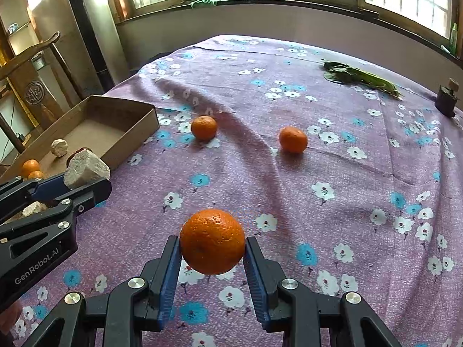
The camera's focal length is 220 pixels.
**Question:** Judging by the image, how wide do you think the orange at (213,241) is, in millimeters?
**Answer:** Around 35 mm, I'd say.

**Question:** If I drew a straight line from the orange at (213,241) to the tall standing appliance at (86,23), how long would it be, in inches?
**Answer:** About 79.8 in.

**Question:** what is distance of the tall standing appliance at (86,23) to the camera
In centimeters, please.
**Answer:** About 119.6 cm from the camera.

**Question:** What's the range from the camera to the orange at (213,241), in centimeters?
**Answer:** 10.3 cm, roughly.

